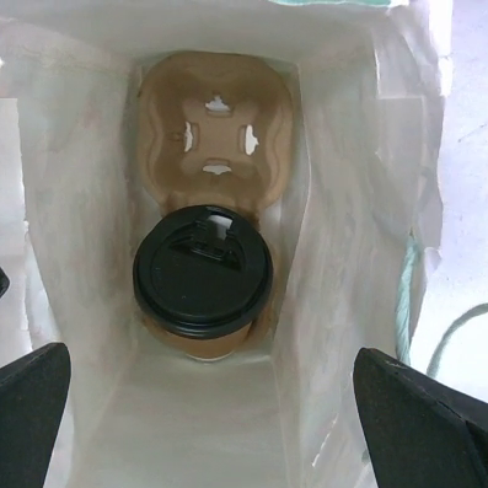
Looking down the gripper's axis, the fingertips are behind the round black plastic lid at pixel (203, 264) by 5.0 in.
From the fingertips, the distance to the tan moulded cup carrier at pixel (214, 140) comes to 10.1 in.
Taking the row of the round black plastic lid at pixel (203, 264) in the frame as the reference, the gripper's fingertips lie below it.
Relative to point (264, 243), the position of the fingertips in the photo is lower.
